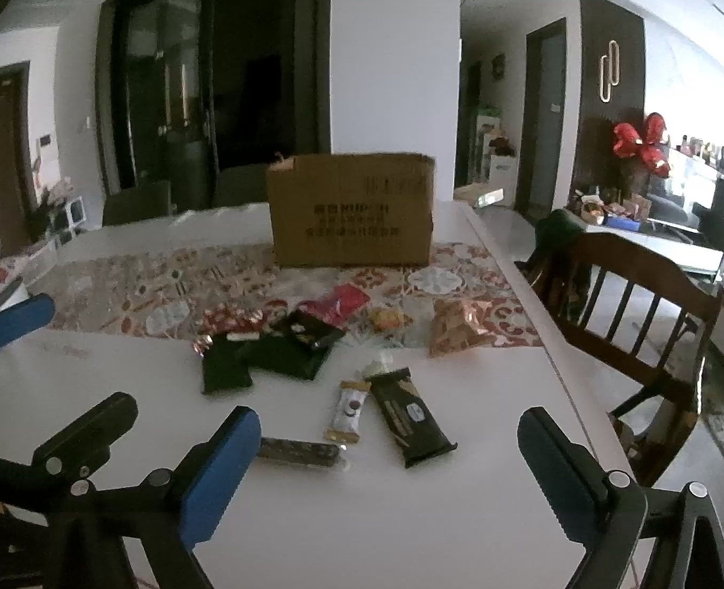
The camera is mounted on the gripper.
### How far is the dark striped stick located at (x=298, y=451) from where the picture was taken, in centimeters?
Approximately 20.9 centimeters.

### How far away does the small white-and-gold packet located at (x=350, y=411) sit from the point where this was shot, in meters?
0.247 meters from the camera.

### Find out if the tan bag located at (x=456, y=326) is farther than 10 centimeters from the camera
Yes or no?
yes

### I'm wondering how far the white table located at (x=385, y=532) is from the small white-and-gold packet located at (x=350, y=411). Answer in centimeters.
roughly 10.1 centimeters

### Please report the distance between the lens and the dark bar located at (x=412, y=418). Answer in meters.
It's about 0.237 meters away.

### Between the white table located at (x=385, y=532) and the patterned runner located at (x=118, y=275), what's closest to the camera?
The white table, I think.

